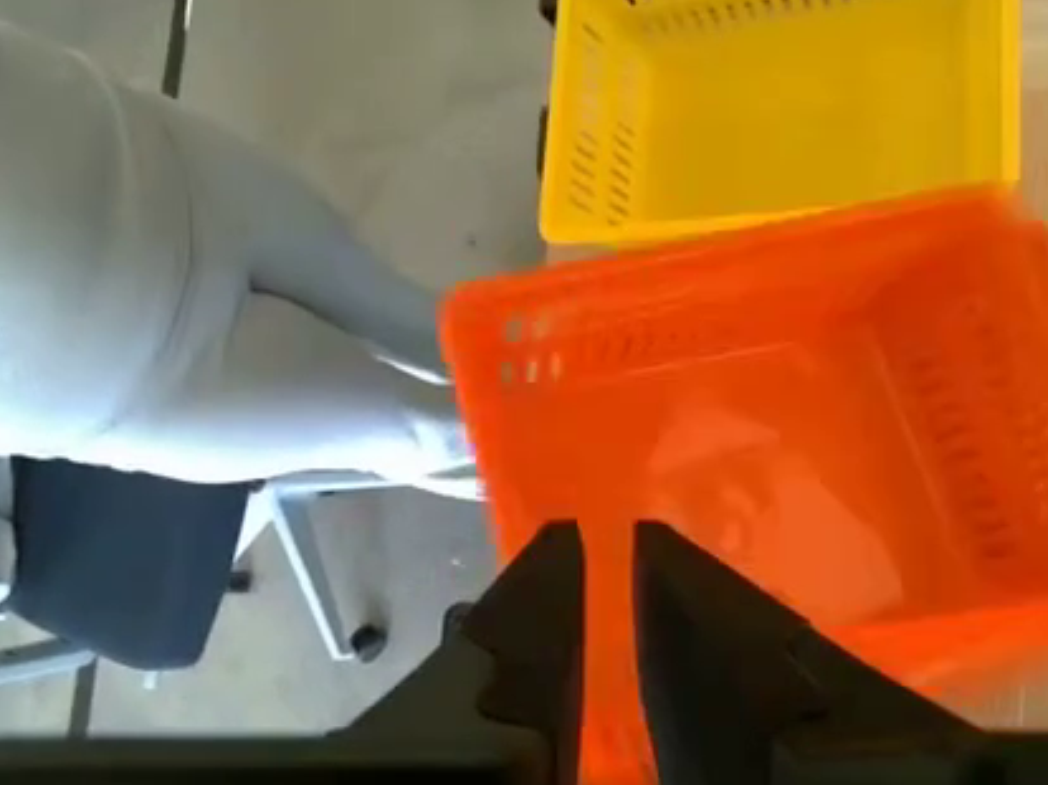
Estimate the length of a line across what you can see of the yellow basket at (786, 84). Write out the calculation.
Physical size ≈ 16.0 cm
Edge pixels: (553, 100), (1018, 100)
Apparent size = 1018 - 553 = 465 px
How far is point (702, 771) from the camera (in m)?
0.08
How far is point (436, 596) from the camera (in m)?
1.37
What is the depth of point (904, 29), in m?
0.30
